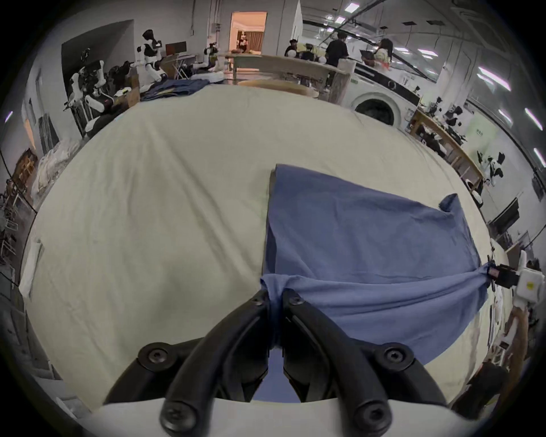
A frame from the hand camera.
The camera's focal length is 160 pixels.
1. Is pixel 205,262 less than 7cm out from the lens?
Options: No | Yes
No
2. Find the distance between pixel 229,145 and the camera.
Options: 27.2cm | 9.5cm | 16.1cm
27.2cm
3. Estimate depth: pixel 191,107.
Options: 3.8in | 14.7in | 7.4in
14.7in
